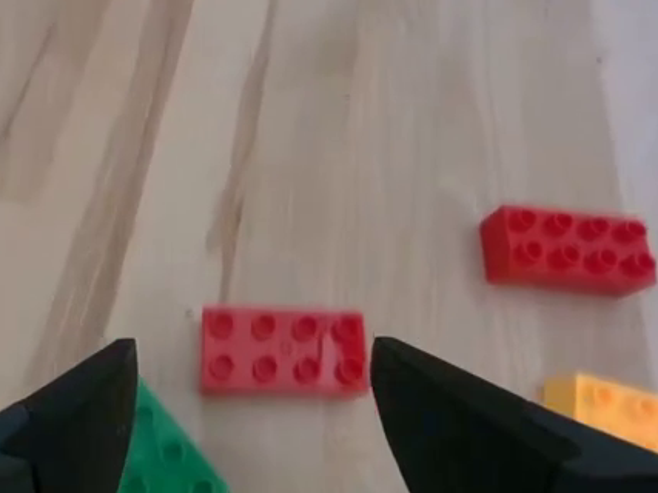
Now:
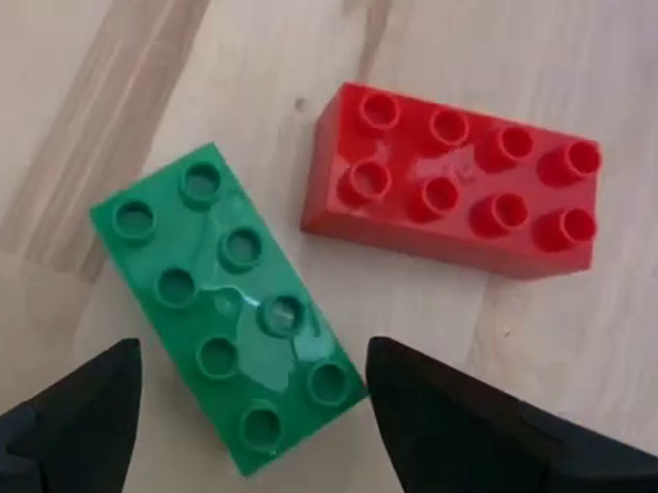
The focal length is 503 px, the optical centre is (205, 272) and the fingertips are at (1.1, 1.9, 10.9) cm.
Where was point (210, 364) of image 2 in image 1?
[133, 492]
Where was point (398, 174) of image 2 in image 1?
[239, 359]
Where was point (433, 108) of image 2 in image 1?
[256, 315]
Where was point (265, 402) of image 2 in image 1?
out of view
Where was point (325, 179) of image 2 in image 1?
[202, 366]
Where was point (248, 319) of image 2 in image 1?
[150, 463]
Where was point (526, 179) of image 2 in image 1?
[320, 345]
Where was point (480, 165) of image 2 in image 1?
[294, 338]
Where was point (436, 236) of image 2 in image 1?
[273, 390]
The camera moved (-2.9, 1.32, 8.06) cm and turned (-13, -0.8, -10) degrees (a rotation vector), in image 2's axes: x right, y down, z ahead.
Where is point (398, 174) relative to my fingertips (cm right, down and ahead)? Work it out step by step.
Match in image 1: (239, 359)
Lens distortion: small
Without the rotation = (239, 359) rotated by (13, 0.8, 10) degrees = (240, 250)
Shift in x = 240 - 398 = -158 px
Pixels from centre = 240 - 205 = 35 px
Depth = (focal length * move right - pixels from centre * move ahead) / shift = (503 * (-2.9) - 35 * 8.06) / (-158) = (-1458.7 - 282.1) / (-158) = -1740.8 / (-158) = 11.0 cm
Right of the camera = (x - centre x) * depth / focal length = (398 - 205) * 11.0 / 503 = 4.2 cm
Down from the camera = (y - centre y) * depth / focal length = (174 - 272) * 11.0 / 503 = -2.1 cm
From the fingertips = (right, down, depth) - fingertips = (4.2, -2.1, 11.0) - (1.1, 1.9, 10.9) = (3.1, -4.0, 0.1) cm
Between the fingers? no
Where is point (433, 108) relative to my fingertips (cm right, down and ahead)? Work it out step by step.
Match in image 1: (256, 315)
Lens distortion: small
Without the rotation = (256, 315) rotated by (13, 0.8, 10) degrees = (265, 210)
Shift in x = 265 - 433 = -168 px
Pixels from centre = 265 - 205 = 60 px
Depth = (focal length * move right - pixels from centre * move ahead) / shift = (503 * (-2.9) - 60 * 8.06) / (-168) = (-1458.7 - 483.6) / (-168) = -1942.3 / (-168) = 11.6 cm
Right of the camera = (x - centre x) * depth / focal length = (433 - 205) * 11.6 / 503 = 5.3 cm
Down from the camera = (y - centre y) * depth / focal length = (108 - 272) * 11.6 / 503 = -3.8 cm
From the fingertips = (right, down, depth) - fingertips = (5.3, -3.8, 11.6) - (1.1, 1.9, 10.9) = (4.2, -5.7, 0.7) cm
Between the fingers? no
